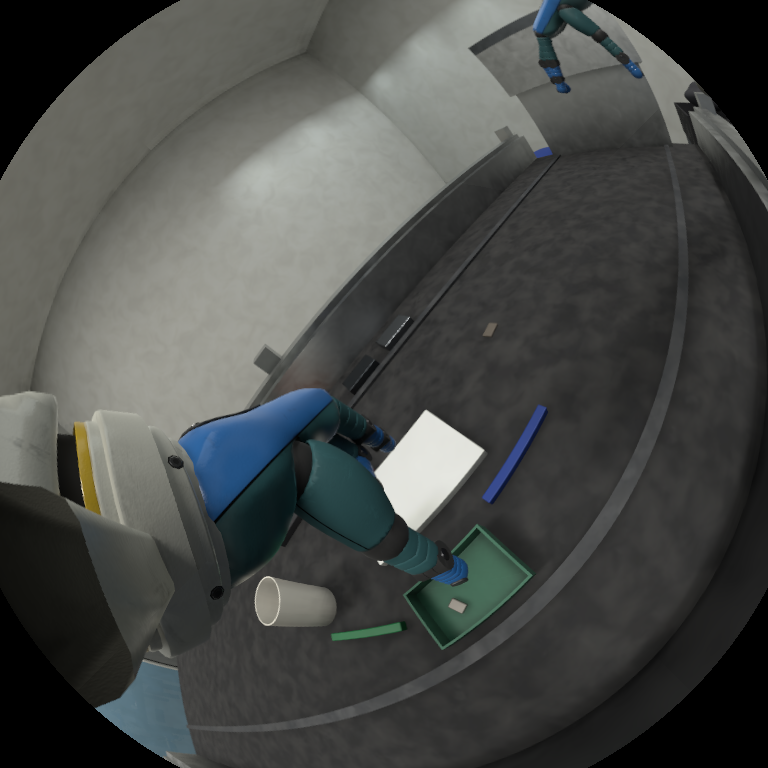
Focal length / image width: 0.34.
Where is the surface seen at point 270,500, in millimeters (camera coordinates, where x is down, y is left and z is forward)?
(30, 29, 59)

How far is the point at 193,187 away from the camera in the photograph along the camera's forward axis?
2716mm

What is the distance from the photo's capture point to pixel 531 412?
0.314 m

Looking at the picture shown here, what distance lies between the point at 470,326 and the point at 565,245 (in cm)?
30.2

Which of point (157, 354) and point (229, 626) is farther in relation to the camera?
point (157, 354)

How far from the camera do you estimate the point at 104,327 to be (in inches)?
105.26

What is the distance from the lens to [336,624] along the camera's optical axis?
292 mm

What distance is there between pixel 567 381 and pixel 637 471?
0.158m

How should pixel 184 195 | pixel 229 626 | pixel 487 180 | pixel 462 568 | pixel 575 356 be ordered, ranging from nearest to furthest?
pixel 462 568, pixel 575 356, pixel 229 626, pixel 487 180, pixel 184 195

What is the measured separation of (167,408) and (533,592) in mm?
5505

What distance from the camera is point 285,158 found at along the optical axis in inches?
127.38

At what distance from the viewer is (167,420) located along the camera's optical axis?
3769 millimetres

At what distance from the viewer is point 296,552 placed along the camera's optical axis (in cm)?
45.3

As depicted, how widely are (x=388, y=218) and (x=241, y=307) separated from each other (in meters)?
3.266

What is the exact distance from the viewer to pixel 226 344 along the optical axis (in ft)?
13.043

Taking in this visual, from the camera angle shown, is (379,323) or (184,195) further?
(184,195)

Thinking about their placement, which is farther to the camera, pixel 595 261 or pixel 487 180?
pixel 487 180

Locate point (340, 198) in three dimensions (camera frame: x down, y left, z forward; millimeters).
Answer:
(-3438, 806, 3970)

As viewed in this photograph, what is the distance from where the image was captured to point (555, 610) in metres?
0.152

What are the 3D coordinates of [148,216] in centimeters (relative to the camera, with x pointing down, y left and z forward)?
(-286.1, 402.3, 249.6)

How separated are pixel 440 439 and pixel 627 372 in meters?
0.287

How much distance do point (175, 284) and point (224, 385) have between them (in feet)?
6.715

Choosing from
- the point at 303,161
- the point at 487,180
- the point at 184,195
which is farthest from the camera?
the point at 303,161
